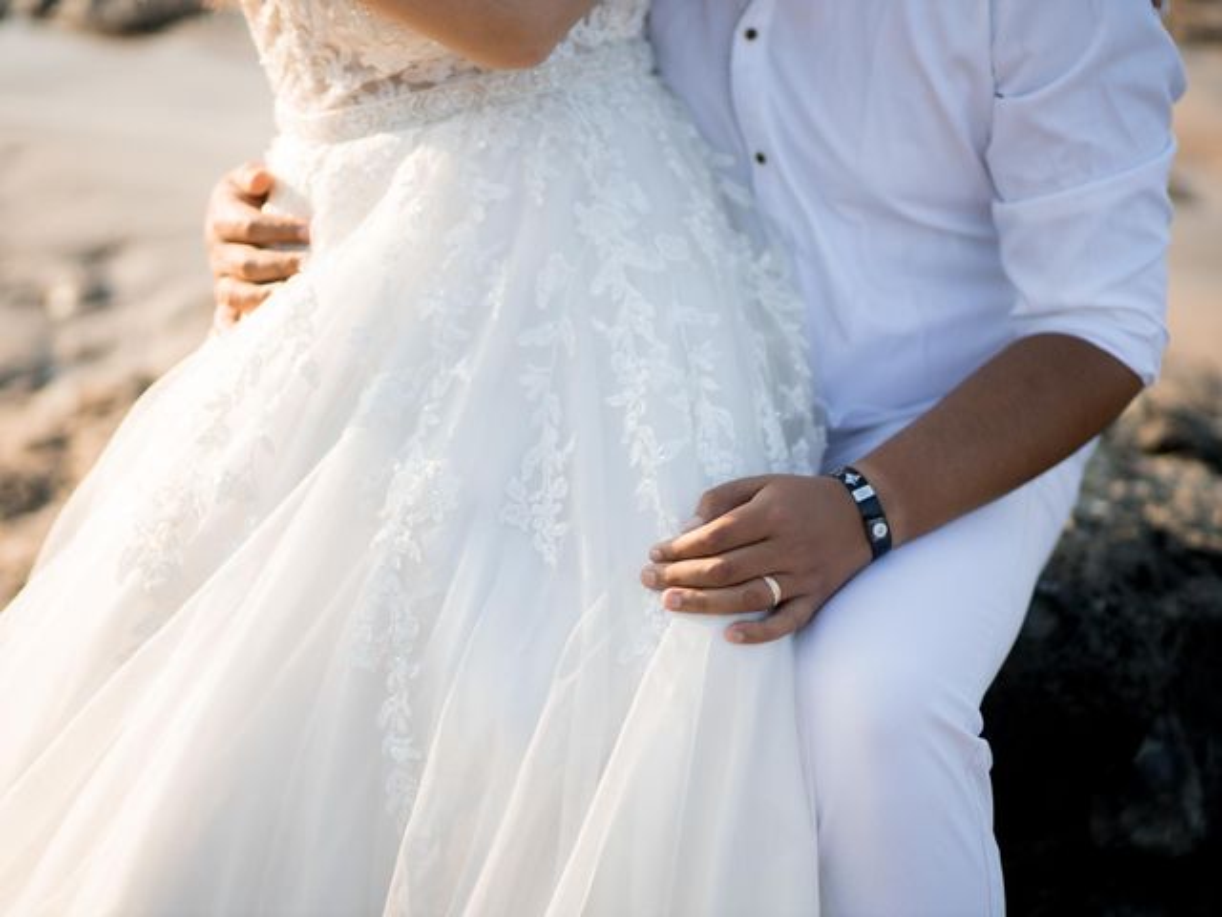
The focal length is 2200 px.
Is pixel (401, 765) or pixel (260, 279) the nearer one?

Pixel (401, 765).

Along the viewing direction, how far away is the dress waistband? Round it.

About 1.6 metres.

Camera distance of pixel (917, 614)? Round it.

About 1.5 metres.

Could you estimate how far pixel (388, 654) is from the camera? Round it.

About 1.5 metres.

how far between the dress waistband @ (470, 92) and pixel (388, 654)
Round it.

About 0.4 metres.

